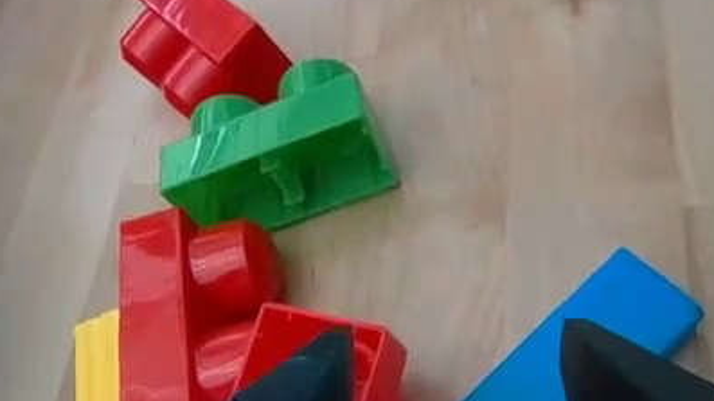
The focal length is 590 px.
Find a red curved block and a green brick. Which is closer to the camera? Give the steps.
Red curved block: pixel (290, 326), depth ≈ 13.1 cm
Green brick: pixel (281, 160), depth ≈ 16.5 cm
Depths: 13.1 < 16.5
Answer: red curved block
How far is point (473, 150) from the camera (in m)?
0.179
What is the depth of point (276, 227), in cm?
18.5
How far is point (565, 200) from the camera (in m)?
0.164
